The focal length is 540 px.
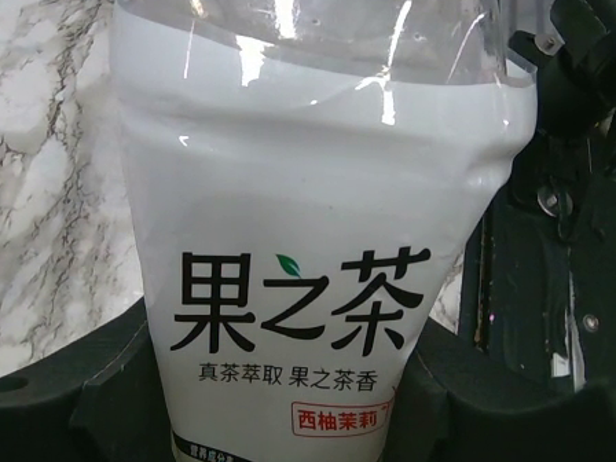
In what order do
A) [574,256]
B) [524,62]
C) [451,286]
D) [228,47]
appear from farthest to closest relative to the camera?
1. [524,62]
2. [574,256]
3. [451,286]
4. [228,47]

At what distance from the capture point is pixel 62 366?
0.275ft

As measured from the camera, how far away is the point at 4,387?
7.4cm

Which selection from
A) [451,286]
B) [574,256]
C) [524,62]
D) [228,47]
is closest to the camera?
[228,47]

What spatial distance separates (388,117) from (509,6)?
54.3 centimetres

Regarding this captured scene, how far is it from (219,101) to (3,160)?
1.103ft

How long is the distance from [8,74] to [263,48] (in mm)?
380

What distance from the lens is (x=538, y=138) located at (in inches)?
17.45

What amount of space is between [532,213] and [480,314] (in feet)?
0.328

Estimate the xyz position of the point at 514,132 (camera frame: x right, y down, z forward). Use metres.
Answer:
(0.031, -0.015, 0.079)

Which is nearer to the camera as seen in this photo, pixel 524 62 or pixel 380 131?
pixel 380 131

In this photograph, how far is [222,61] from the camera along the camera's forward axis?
7.1 cm

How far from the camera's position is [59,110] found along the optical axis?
0.374 metres

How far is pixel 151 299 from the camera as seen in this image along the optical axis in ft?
0.296

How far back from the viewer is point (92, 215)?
13.60 inches

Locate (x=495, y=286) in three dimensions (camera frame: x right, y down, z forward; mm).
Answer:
(134, 39, 385)

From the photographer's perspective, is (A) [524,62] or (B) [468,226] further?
(A) [524,62]

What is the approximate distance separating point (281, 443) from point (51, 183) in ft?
1.006

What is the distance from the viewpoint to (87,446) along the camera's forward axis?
0.069 metres

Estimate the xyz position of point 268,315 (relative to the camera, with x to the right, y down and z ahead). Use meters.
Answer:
(-0.006, 0.013, 0.085)

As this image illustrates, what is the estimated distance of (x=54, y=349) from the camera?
0.998ft
